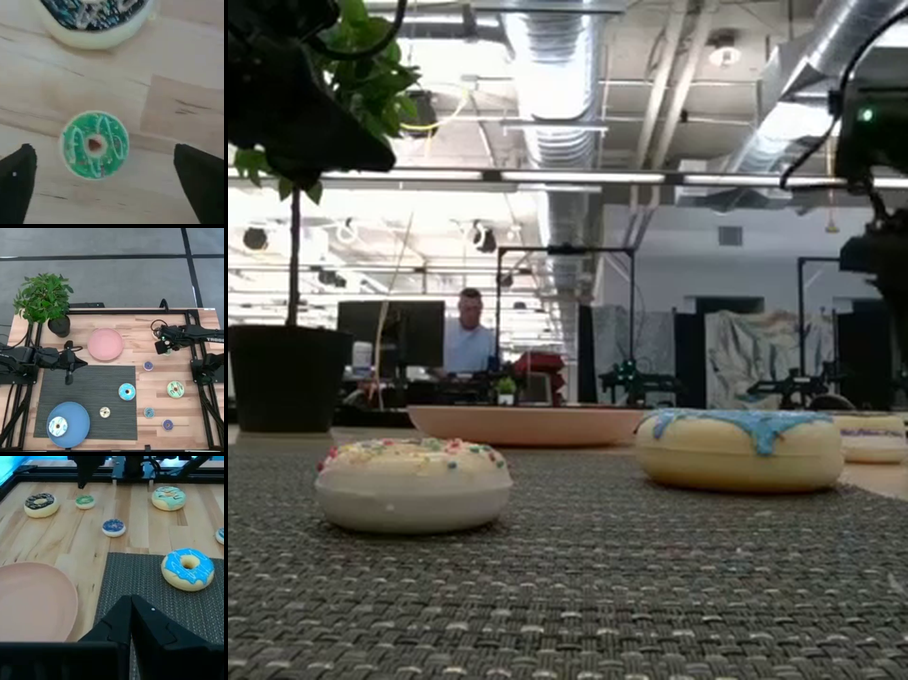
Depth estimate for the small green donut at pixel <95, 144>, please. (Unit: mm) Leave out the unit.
155
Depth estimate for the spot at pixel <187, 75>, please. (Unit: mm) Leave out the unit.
176
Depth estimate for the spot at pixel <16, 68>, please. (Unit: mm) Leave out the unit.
160
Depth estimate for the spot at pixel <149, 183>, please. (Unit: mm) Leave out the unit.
177
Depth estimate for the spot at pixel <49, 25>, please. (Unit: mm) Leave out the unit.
145
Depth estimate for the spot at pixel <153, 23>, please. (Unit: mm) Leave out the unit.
171
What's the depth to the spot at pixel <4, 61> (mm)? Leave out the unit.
158
